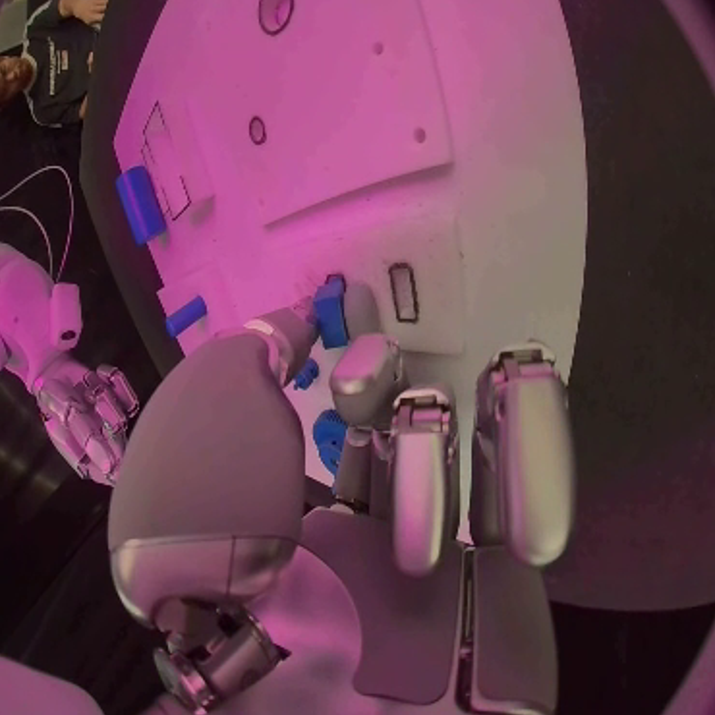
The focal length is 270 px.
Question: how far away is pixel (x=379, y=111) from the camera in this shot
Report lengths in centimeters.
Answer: The distance from the camera to pixel (x=379, y=111) comes out to 8.7 centimeters.

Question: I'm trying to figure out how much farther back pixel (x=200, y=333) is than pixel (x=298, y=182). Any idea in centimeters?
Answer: The distance from the camera to pixel (x=200, y=333) minus the distance to pixel (x=298, y=182) comes out to 13.3 centimeters.

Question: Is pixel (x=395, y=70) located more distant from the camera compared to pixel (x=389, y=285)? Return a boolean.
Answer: False

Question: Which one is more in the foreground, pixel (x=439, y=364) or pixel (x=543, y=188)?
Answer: Between pixel (x=439, y=364) and pixel (x=543, y=188), the one closer to the camera is pixel (x=543, y=188).

